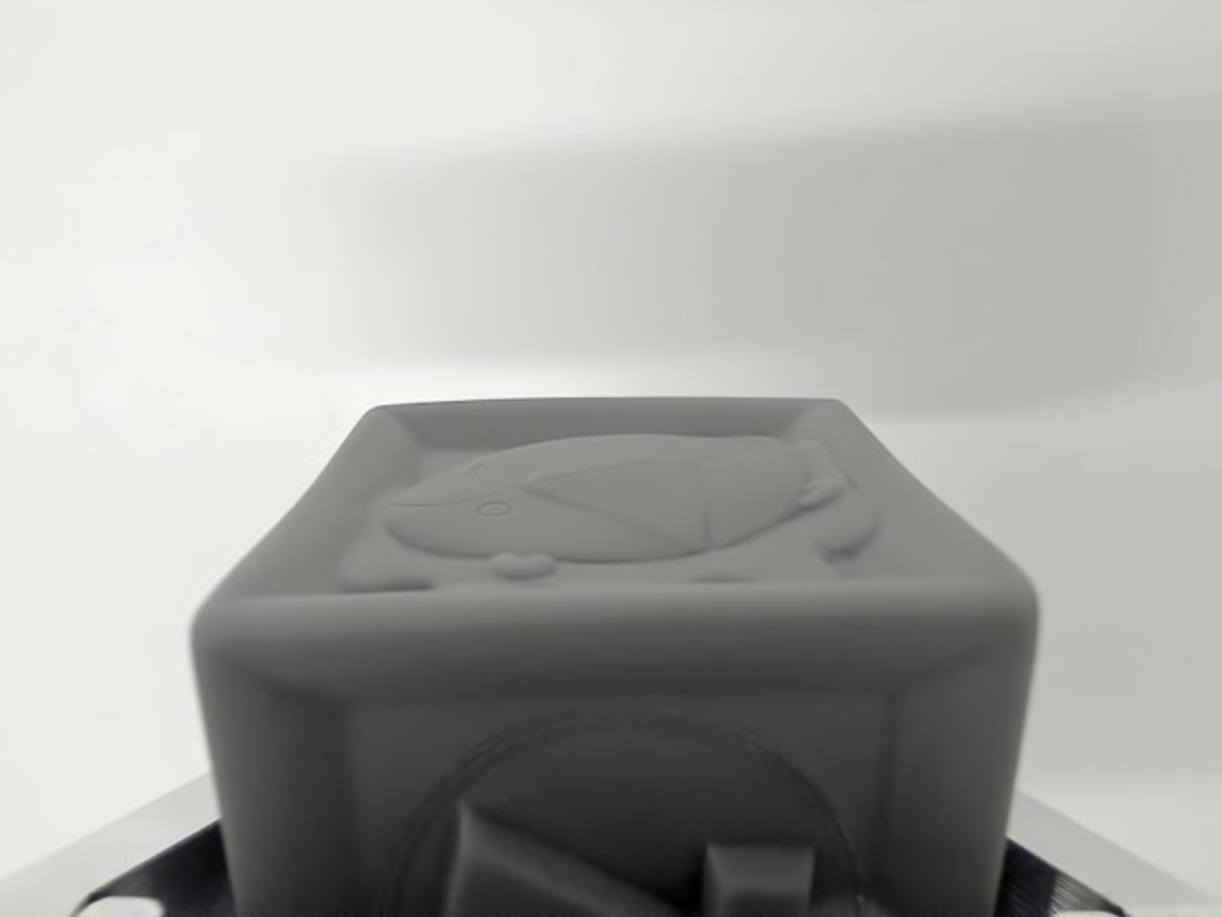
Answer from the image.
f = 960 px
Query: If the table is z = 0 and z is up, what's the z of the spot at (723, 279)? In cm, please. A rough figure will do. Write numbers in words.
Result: zero centimetres
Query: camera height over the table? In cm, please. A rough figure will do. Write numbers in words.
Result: twenty-four centimetres
